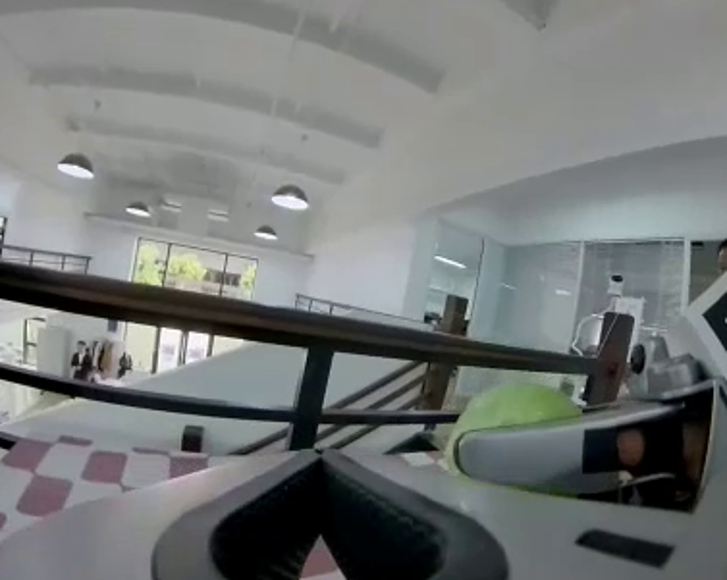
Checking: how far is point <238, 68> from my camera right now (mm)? 2848 mm
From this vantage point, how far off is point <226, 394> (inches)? 66.8 in
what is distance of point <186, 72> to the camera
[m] 2.828 m
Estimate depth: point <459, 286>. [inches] 160.7 in
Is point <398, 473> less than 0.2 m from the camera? Yes
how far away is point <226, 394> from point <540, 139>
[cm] 282.7 cm
